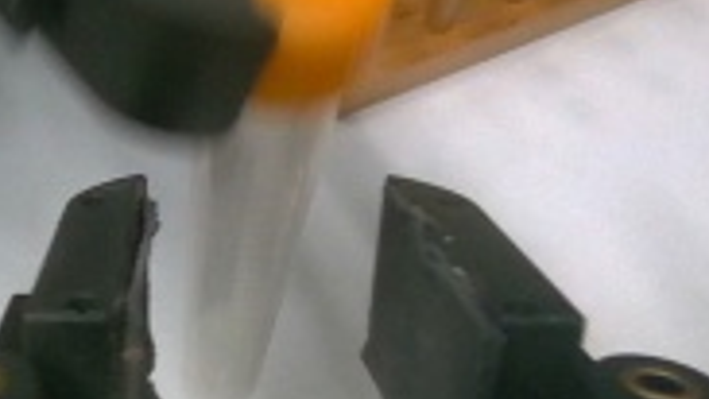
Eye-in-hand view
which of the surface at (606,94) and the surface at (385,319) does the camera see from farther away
the surface at (606,94)
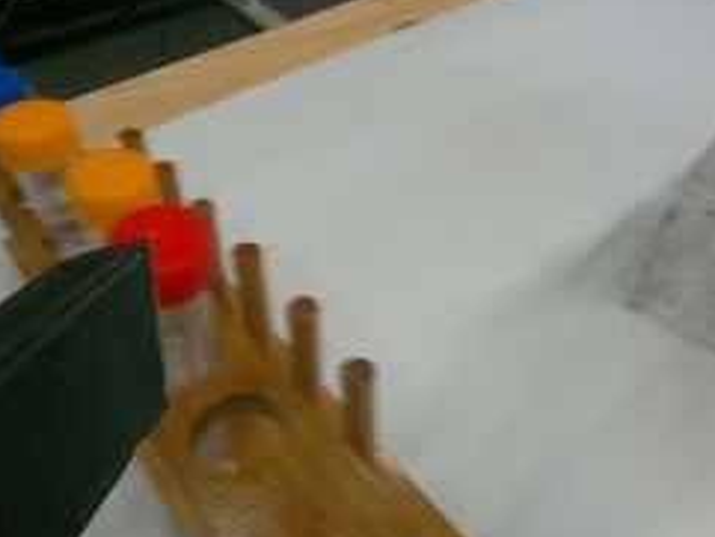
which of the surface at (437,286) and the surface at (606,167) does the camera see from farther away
the surface at (606,167)
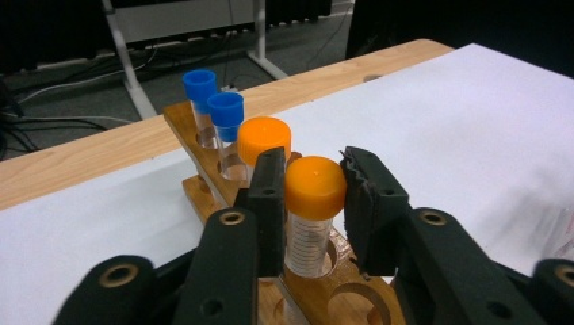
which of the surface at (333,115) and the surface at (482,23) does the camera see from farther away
the surface at (482,23)
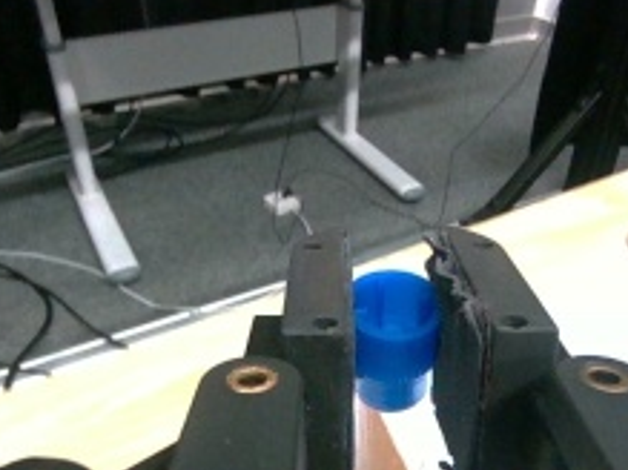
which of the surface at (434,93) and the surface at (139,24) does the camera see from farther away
the surface at (434,93)
